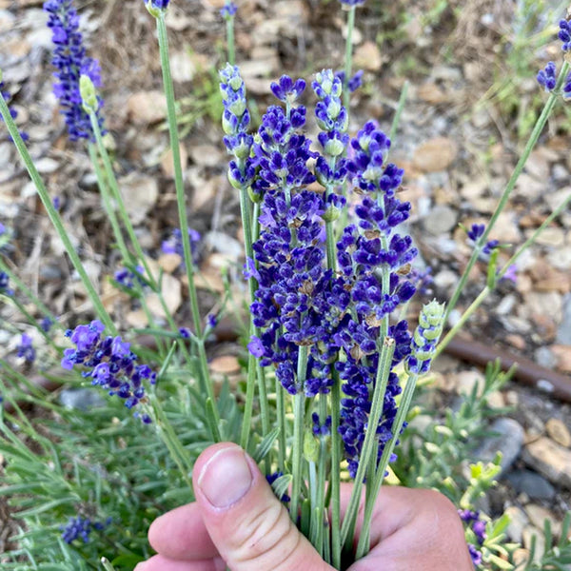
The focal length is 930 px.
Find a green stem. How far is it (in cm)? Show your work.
Location: (182, 200)
Edge pixels: (159, 14), (216, 420)
Apparent span = √((216 − 159)² + (420 − 14)²) = 410 px
Real span ≈ 14.7 cm
Distance = focal length × real span / apparent span = 930 × 14.7 / 410 = 33.3 cm
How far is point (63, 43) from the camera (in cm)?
41.2
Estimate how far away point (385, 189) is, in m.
0.281
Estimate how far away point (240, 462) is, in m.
0.340
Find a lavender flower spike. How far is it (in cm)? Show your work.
Location: (426, 337)
Edge pixels: (416, 373), (436, 301)
Apparent span = √((436 − 416)² + (373 − 301)²) = 75 px
Real span ≈ 2.4 cm
Distance = focal length × real span / apparent span = 930 × 2.4 / 75 = 29.8 cm
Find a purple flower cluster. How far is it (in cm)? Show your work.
Location: (305, 267)
Edge pixels: (316, 79), (353, 476)
Apparent span = √((353 − 316)² + (476 − 79)²) = 399 px
Real span ≈ 12.6 cm
Distance = focal length × real span / apparent span = 930 × 12.6 / 399 = 29.4 cm
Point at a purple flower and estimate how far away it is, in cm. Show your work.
Location: (108, 364)
Edge pixels: (68, 329), (149, 419)
Apparent span = √((149 − 68)² + (419 − 329)²) = 121 px
Real span ≈ 4.4 cm
Distance = focal length × real span / apparent span = 930 × 4.4 / 121 = 33.8 cm
